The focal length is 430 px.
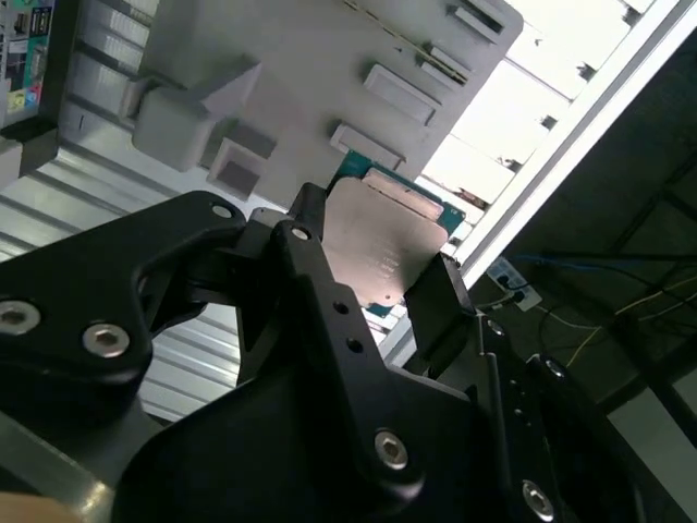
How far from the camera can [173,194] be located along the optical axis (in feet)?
1.201

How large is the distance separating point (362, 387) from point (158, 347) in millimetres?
448

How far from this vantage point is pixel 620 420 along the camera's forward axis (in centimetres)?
162.0

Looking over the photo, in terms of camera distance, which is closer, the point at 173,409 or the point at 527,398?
the point at 527,398

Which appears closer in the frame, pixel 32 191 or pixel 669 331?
pixel 32 191

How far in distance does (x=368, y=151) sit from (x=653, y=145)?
1.137 m

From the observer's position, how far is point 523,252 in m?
1.287

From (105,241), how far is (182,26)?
273 mm

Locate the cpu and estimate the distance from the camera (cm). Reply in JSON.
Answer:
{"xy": [387, 245], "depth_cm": 14.9}

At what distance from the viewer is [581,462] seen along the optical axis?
9.3cm

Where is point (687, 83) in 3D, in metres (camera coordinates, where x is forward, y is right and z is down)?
(1.039, 0.830, -0.426)

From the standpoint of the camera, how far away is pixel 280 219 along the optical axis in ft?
0.411

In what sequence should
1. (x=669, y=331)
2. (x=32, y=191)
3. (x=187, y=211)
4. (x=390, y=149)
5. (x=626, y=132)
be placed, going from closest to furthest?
(x=187, y=211) → (x=390, y=149) → (x=32, y=191) → (x=626, y=132) → (x=669, y=331)

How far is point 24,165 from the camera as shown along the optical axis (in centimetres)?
30.0

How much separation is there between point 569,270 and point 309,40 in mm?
1240

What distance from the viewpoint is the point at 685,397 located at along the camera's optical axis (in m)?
1.415

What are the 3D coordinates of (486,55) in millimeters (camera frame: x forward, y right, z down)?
(293, 95, -139)

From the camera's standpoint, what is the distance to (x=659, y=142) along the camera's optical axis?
1.111m
